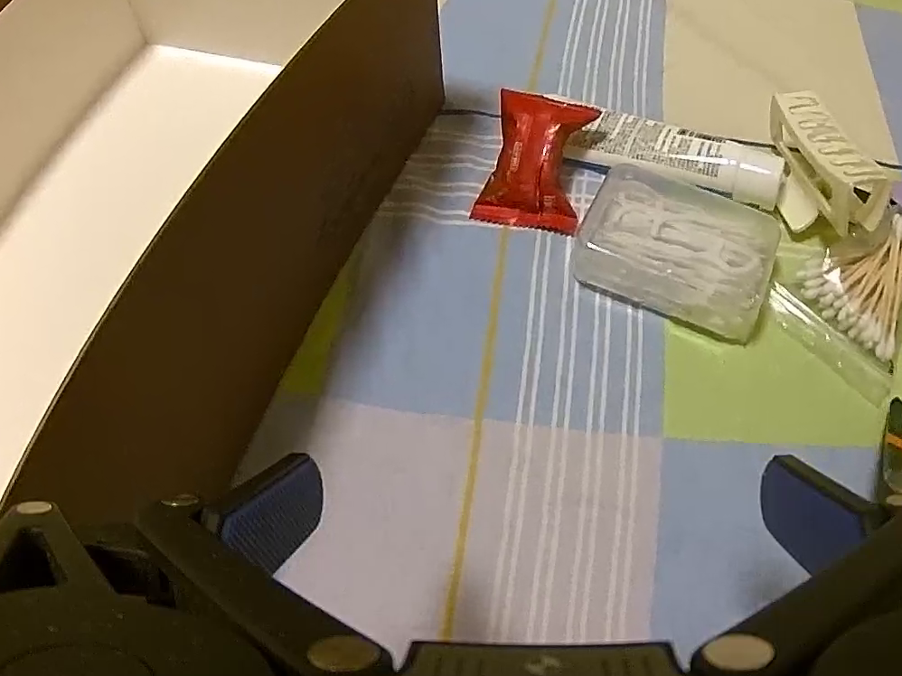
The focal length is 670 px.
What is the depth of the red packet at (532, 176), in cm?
33.2
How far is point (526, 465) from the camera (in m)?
0.261
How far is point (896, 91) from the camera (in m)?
0.388
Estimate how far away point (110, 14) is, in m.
0.347
